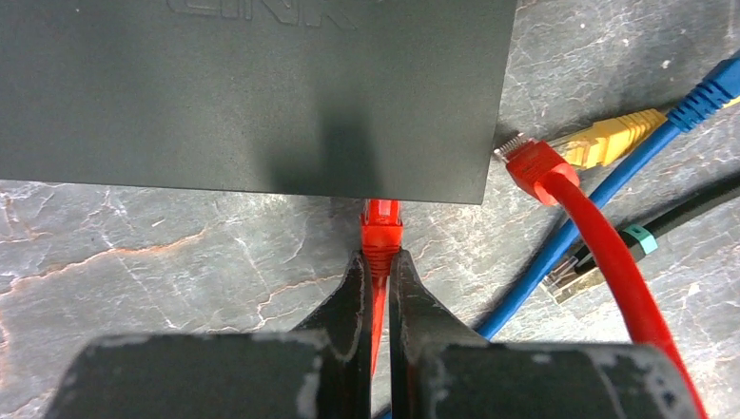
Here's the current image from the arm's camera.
In the actual world, the spot at pixel (703, 192) is how far from the spot at pixel (632, 222)?
Answer: 30 millimetres
From the camera, how far is the spot at pixel (11, 21)?
1. 164 millimetres
2. 98 millimetres
Answer: 2. 98 millimetres
From the camera's viewpoint, is the spot at pixel (582, 134) closer in than the spot at pixel (162, 53)?
1. No
2. Yes
Answer: 1. No
hey which is further back, the spot at pixel (632, 222) or the spot at pixel (381, 176)
1. the spot at pixel (381, 176)
2. the spot at pixel (632, 222)
Answer: 2. the spot at pixel (632, 222)
Range to the spot at pixel (703, 192)?
1. 71 millimetres
2. 152 millimetres
Answer: 2. 152 millimetres
